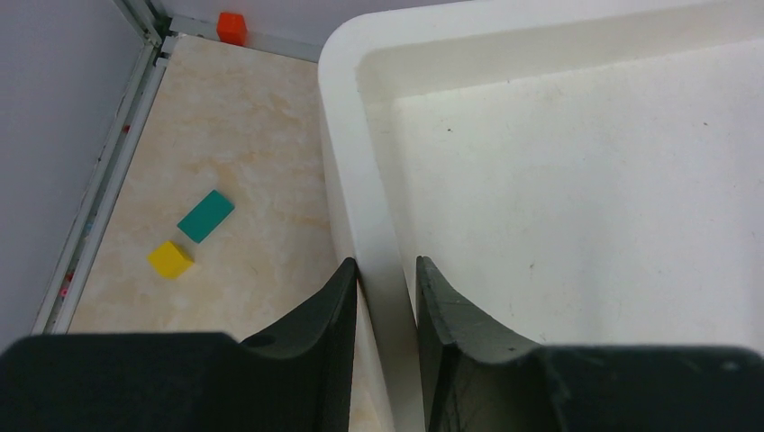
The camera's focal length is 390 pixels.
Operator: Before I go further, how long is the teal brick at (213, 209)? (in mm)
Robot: 50 millimetres.
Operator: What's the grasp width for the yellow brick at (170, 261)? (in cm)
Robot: 2.9 centimetres.
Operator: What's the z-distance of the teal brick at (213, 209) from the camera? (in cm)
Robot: 38.4 centimetres.
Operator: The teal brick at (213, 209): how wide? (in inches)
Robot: 1.1 inches.
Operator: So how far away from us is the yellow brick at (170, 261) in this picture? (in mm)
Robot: 354 millimetres.
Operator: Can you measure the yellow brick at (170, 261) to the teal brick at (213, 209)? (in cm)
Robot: 6.3 centimetres.
